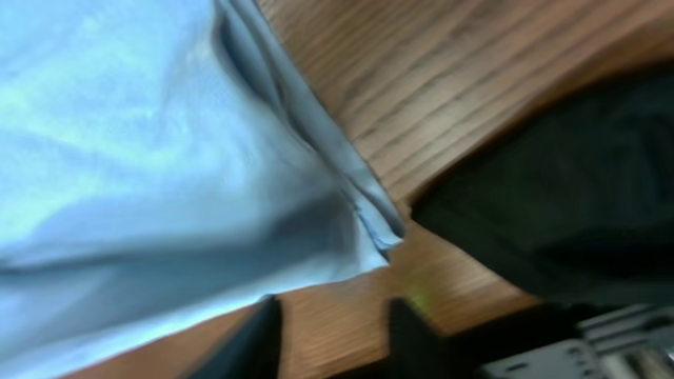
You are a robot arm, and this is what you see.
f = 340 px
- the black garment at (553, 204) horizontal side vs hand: Right.
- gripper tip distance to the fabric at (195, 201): 0.107 m.
